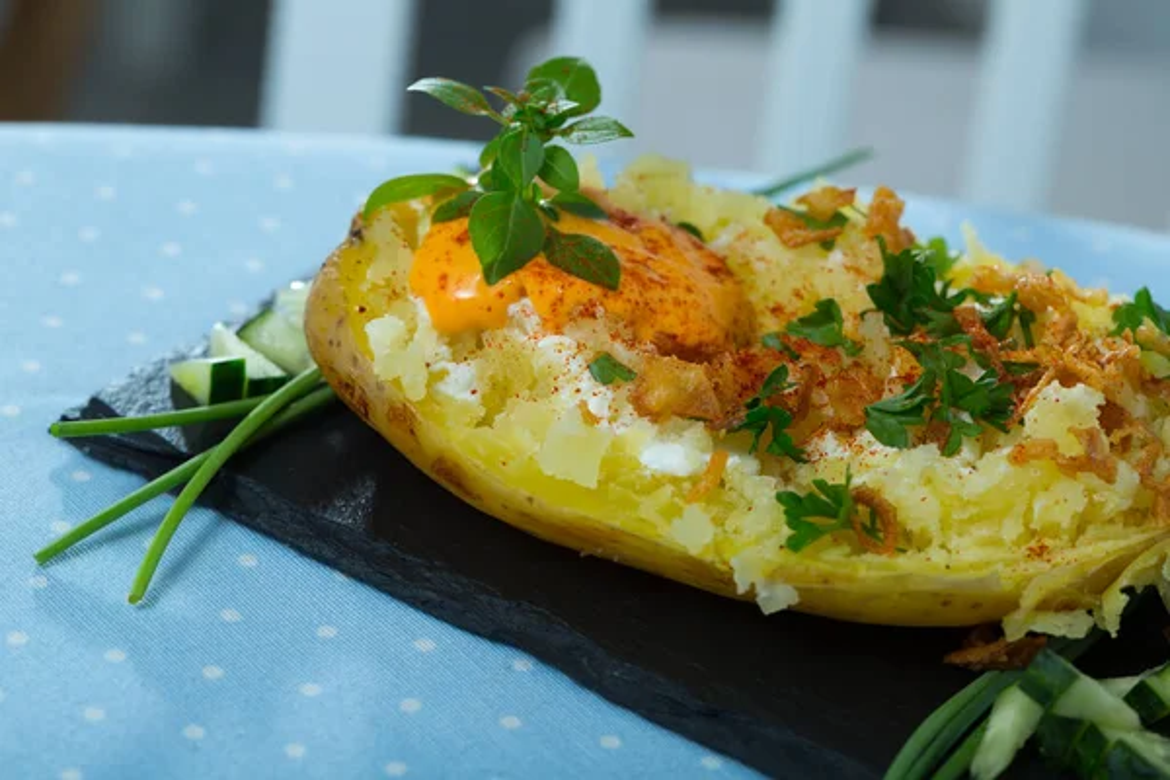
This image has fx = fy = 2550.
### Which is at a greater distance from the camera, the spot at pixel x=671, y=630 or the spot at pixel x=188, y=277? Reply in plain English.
The spot at pixel x=188, y=277 is further.

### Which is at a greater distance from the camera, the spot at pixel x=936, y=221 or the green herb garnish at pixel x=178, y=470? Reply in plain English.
The spot at pixel x=936, y=221 is further.

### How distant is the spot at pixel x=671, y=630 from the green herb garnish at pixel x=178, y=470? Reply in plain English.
That's roughly 7.7 centimetres.

